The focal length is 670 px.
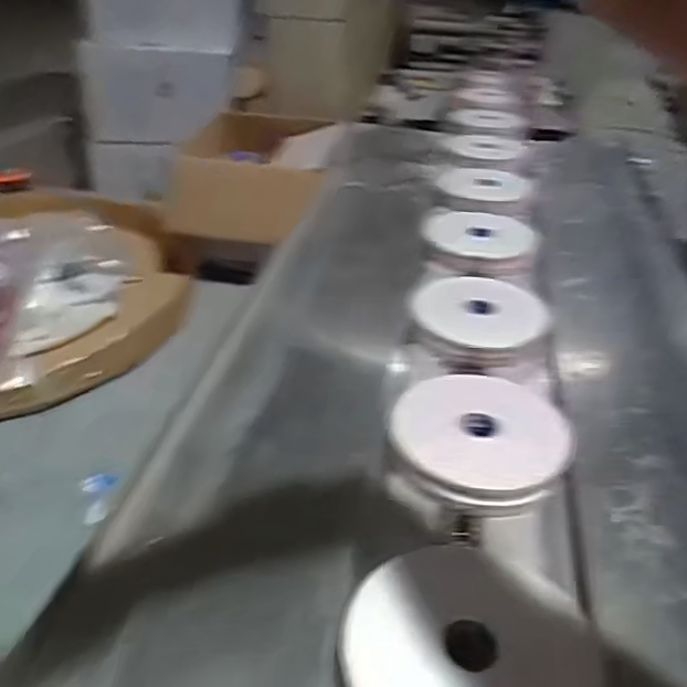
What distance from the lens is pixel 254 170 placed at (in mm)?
1136

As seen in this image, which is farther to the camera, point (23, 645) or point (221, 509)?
point (221, 509)

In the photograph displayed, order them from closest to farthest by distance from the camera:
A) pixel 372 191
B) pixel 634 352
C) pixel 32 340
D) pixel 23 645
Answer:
pixel 23 645
pixel 634 352
pixel 32 340
pixel 372 191

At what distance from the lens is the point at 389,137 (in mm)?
1539

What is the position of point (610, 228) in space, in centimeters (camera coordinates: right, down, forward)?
(44.5, -19.3, 111.2)

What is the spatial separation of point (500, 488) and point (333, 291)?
0.519 metres

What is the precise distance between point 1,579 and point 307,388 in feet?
1.416

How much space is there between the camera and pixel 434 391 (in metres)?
0.731

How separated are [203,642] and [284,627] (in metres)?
0.059

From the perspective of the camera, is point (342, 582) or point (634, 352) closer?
point (342, 582)

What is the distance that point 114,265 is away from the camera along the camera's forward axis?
1.295 meters

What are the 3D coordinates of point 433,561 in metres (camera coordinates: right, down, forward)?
(0.073, 0.177, 0.542)

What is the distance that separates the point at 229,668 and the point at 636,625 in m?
0.310

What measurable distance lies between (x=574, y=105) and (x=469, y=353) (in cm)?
182.3

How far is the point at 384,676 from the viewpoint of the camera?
47.3cm

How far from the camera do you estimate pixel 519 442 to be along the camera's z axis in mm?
678

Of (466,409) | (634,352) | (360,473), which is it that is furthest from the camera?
(634,352)

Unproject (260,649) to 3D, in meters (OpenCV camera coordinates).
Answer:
(-0.061, 0.223, 0.486)

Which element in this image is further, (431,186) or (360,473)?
(431,186)

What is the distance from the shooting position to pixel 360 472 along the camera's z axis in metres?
0.652

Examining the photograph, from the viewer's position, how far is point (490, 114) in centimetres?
176.5

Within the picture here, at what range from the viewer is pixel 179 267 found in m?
1.459

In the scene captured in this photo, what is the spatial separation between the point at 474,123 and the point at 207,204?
0.827 m
